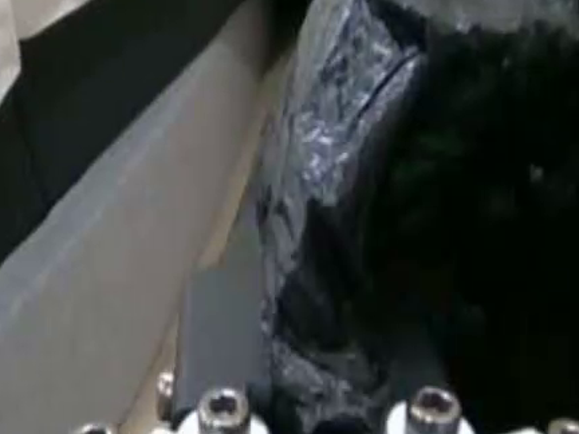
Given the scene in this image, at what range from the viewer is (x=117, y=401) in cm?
63.3

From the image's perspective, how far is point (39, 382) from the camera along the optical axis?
531 mm

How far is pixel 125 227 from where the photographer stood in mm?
646

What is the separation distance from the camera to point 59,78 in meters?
0.57

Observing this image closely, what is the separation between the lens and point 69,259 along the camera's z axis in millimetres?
565

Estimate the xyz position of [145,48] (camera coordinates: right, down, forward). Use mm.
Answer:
(-157, -136, 702)

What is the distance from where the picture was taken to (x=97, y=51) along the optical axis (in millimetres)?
625

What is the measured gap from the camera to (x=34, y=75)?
0.54 m

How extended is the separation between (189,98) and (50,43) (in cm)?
24.5

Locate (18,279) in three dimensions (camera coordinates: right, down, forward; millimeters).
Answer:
(-227, 39, 526)

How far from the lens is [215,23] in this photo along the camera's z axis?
84.8 cm

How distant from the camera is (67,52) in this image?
58.2cm

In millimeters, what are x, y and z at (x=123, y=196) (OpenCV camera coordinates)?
(-166, -16, 643)
